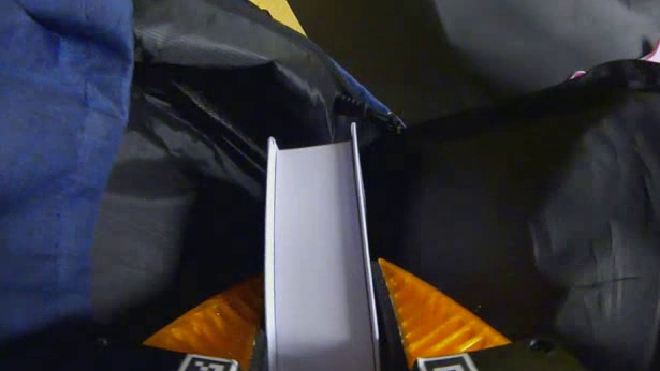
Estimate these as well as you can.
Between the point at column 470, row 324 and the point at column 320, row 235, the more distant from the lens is the point at column 320, row 235.
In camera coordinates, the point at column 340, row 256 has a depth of 125 mm.
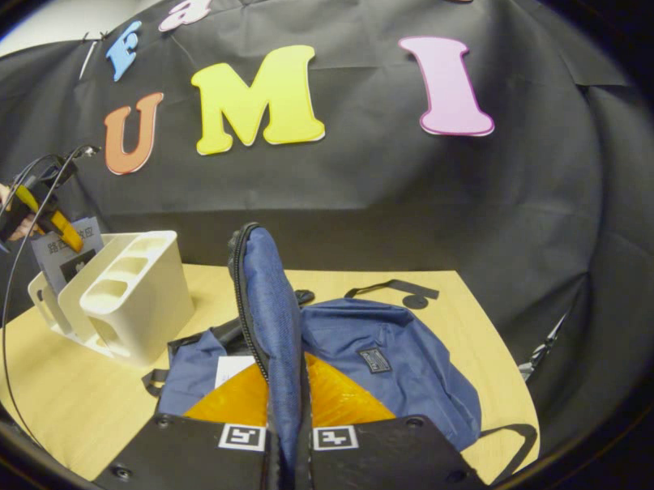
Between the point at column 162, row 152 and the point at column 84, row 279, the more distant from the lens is the point at column 162, row 152.
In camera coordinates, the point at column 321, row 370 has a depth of 120 mm.
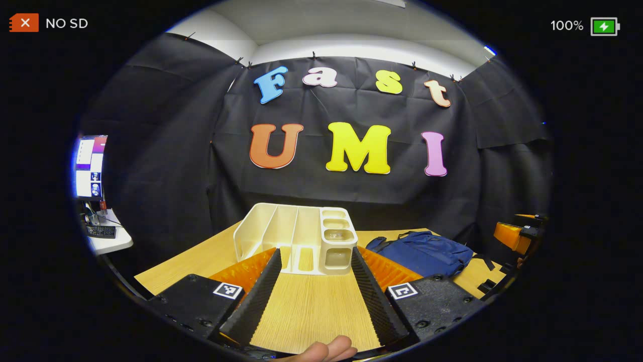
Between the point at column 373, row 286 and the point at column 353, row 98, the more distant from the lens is the point at column 353, row 98.
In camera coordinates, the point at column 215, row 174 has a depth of 796 mm.
